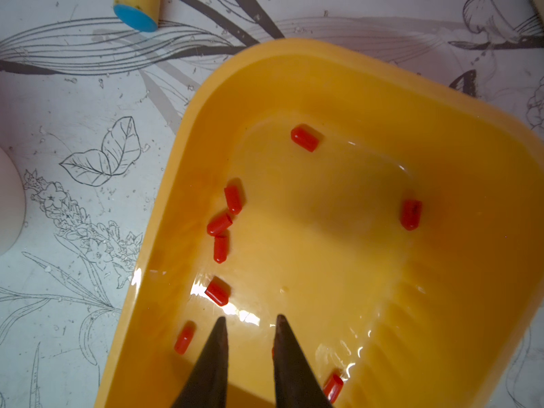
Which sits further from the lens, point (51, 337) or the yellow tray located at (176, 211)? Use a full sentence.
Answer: In this photo, of the yellow tray located at (176, 211) and point (51, 337), the more distant one is point (51, 337).
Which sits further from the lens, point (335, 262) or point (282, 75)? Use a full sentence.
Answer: In this photo, of point (282, 75) and point (335, 262), the more distant one is point (335, 262).
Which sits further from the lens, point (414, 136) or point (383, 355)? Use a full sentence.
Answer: In this photo, of point (383, 355) and point (414, 136), the more distant one is point (383, 355).
